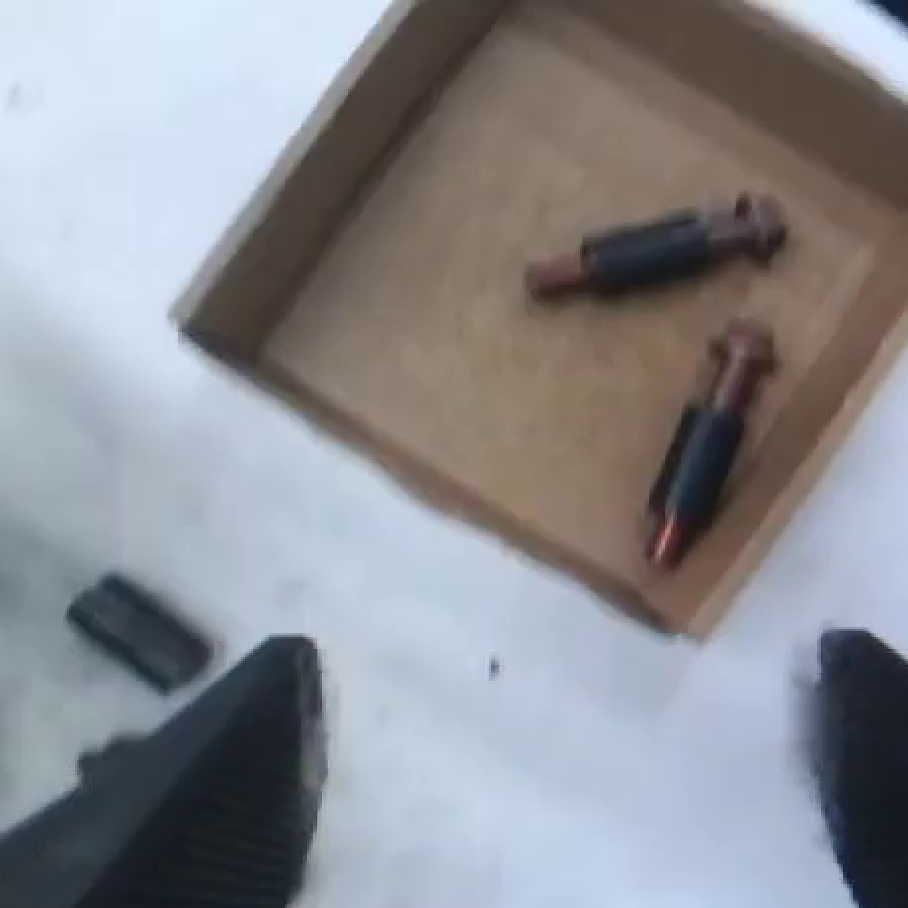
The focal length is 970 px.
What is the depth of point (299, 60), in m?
0.288
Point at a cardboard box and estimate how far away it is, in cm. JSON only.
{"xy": [493, 129], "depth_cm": 28.9}
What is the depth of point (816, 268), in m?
0.292
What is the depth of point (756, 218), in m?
0.282
